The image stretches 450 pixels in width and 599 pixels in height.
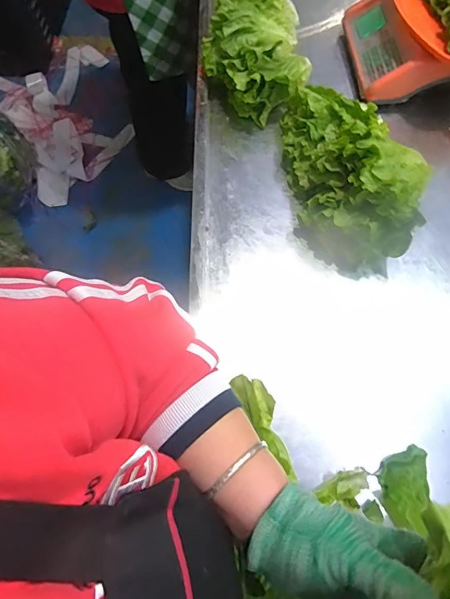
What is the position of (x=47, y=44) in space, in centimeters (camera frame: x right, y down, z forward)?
(-90.1, -130.5, 202.6)

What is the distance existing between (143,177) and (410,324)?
1.40 m

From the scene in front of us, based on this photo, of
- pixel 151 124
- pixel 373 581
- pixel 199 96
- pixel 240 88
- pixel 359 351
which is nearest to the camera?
pixel 373 581

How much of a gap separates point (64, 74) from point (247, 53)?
165.6 cm

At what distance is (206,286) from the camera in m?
0.56

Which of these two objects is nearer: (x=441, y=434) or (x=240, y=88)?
(x=441, y=434)

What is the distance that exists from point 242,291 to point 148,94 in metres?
1.47

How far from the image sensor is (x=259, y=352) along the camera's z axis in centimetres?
54.7

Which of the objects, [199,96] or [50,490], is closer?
[50,490]

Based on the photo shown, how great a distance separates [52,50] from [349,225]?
83.99 inches

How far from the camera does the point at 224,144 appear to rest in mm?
659

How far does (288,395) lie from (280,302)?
0.12 metres

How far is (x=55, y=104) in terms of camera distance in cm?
180.9

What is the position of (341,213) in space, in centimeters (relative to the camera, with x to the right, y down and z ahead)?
(15.4, -11.4, 51.7)

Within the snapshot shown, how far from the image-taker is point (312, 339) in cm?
55.5

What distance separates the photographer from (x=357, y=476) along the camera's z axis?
45.7 cm

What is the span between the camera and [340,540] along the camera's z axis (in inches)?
10.43

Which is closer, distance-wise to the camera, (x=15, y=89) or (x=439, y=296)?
(x=439, y=296)

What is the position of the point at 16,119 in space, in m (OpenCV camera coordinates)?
(-0.884, -0.779, 1.748)

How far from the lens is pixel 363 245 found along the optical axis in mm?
523

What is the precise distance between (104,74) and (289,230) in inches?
69.14

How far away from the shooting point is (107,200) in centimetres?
168.0

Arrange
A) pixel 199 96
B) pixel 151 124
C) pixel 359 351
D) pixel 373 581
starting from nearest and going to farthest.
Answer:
pixel 373 581
pixel 359 351
pixel 199 96
pixel 151 124
